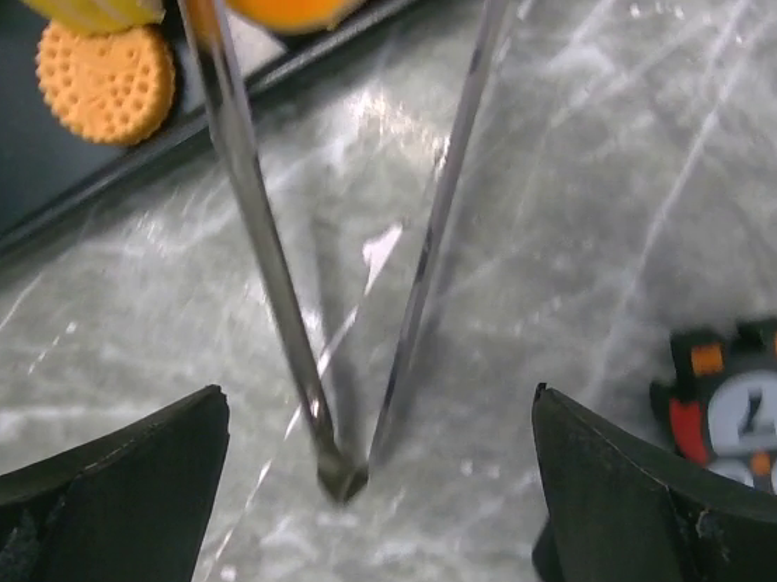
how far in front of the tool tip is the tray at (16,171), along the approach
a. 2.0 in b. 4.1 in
b
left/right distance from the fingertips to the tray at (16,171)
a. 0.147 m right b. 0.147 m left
b
